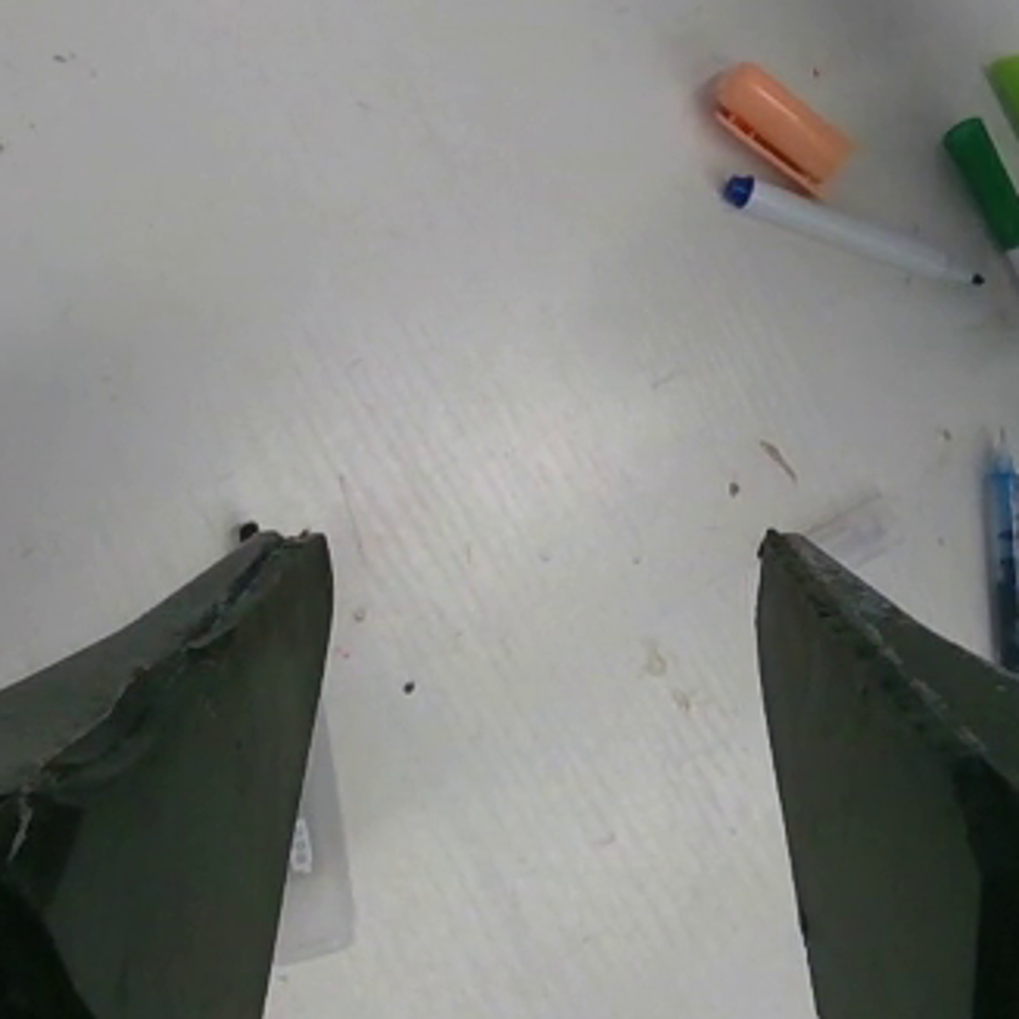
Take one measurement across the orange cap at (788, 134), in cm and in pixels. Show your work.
Real size ≈ 4.2 cm
Endpoints: (719, 78), (835, 172)
Size in pixels = √((835 − 719)² + (172 − 78)²) = 149 px
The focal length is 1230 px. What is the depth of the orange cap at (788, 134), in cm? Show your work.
Distance = focal length × real size / size in pixels = 1230 × 4.2 / 149 = 34.7 cm
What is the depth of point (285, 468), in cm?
30.8
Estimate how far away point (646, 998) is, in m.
0.32
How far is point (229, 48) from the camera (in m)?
0.31
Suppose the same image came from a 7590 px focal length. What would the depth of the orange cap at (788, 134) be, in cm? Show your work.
Distance = focal length × real size / size in pixels = 7590 × 4.2 / 149 = 213.9 cm
